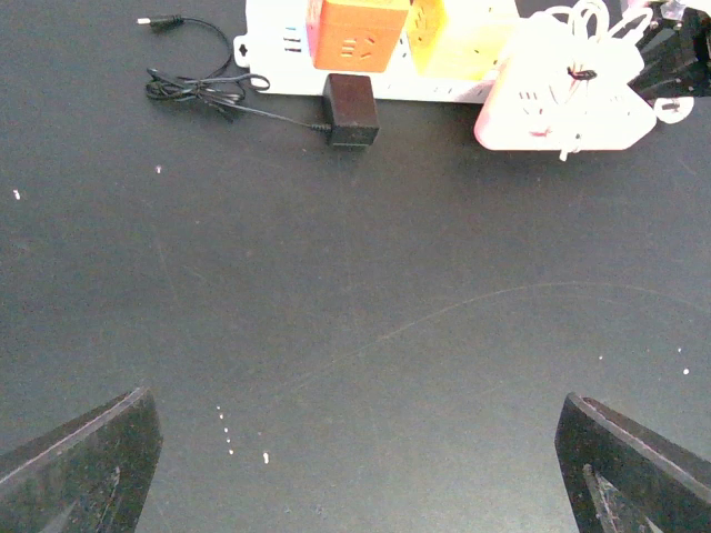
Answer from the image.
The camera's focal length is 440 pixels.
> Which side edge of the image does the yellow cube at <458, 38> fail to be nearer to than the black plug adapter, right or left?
left
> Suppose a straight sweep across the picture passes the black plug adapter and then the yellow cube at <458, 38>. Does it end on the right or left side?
right
